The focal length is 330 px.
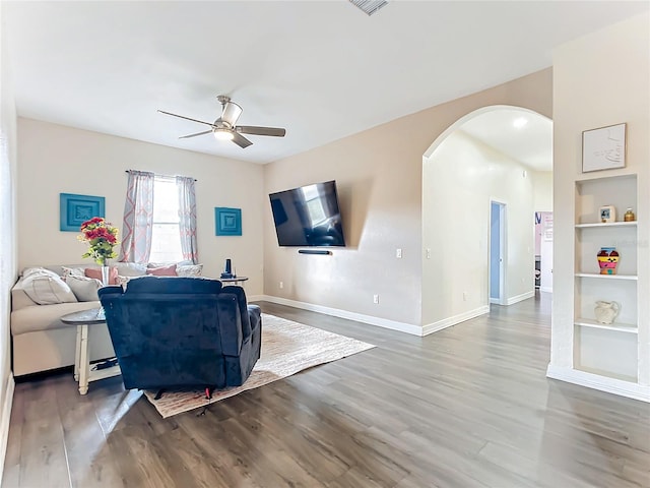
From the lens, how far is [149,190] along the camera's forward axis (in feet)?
18.5

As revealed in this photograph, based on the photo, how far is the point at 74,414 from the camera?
2.39m

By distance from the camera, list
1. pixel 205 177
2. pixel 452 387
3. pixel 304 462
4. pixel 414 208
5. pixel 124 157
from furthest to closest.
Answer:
pixel 205 177 > pixel 124 157 > pixel 414 208 > pixel 452 387 > pixel 304 462

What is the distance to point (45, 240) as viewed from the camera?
4676mm

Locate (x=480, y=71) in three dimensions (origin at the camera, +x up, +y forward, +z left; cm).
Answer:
(172, 328, -156)

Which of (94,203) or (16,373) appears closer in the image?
(16,373)

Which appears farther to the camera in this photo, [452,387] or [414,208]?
[414,208]

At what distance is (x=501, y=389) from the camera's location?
2.77 metres

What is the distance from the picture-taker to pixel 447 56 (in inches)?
119

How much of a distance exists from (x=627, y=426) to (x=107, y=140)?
6.89 meters

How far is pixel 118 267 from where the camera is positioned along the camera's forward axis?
5.02 meters

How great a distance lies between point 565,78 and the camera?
2949 mm

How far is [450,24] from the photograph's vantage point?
8.48 feet

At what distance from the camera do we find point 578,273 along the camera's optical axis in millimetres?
2896

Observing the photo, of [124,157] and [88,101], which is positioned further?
[124,157]

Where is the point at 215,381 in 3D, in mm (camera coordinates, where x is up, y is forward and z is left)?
(-1074, 2559, 852)

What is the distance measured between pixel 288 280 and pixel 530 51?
16.8 ft

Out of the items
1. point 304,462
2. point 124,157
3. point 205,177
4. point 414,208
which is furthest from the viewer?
point 205,177

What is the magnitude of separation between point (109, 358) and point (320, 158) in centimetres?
427

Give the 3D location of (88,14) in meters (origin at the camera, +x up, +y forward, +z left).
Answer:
(1.73, 2.47, 1.78)

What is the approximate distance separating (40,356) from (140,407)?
4.37 ft

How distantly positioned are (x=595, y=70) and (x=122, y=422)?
463cm

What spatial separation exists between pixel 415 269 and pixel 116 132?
4.99 metres
